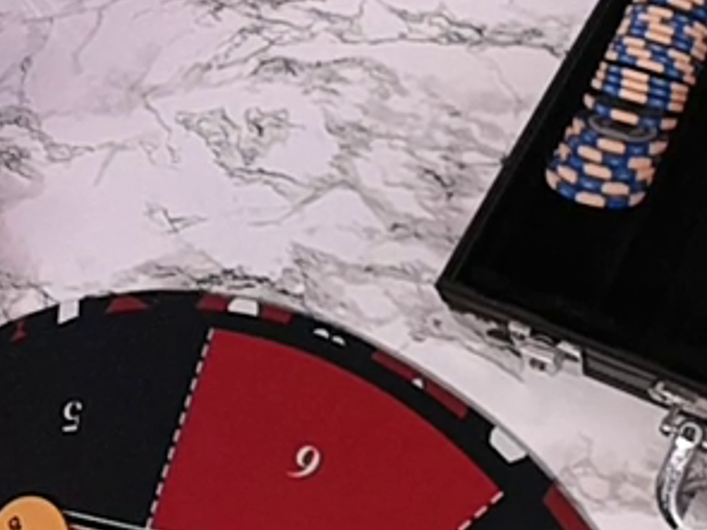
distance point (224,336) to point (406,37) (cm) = 17
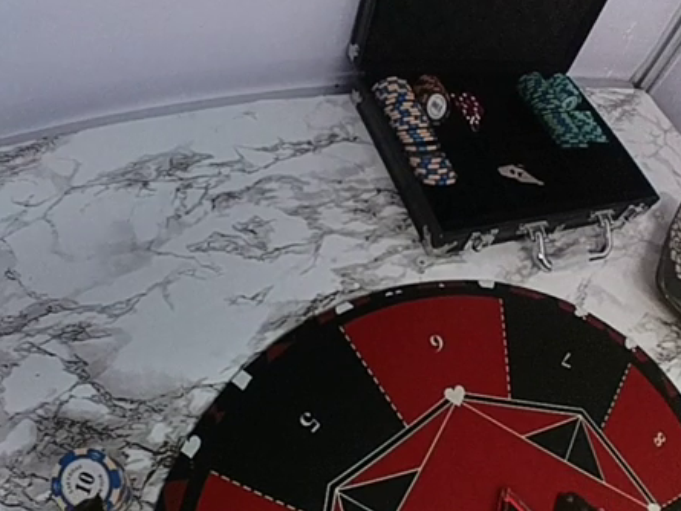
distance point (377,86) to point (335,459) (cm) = 35
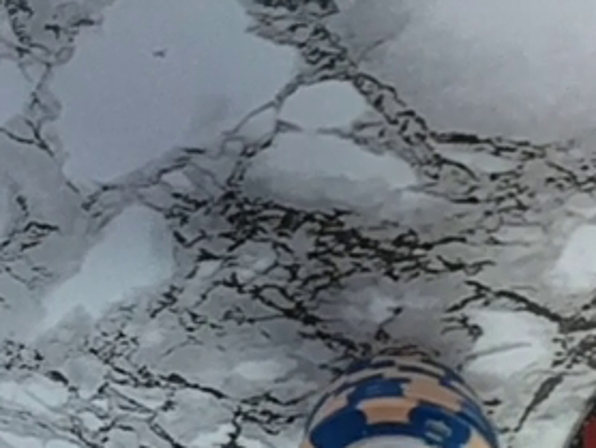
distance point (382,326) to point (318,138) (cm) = 4
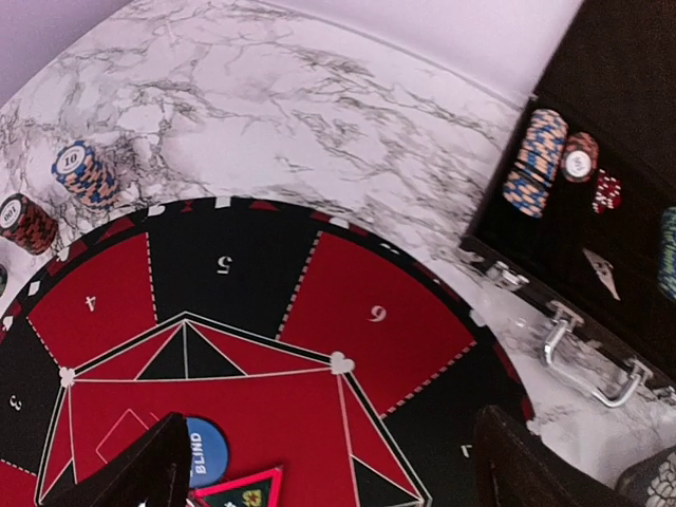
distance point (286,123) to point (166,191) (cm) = 13
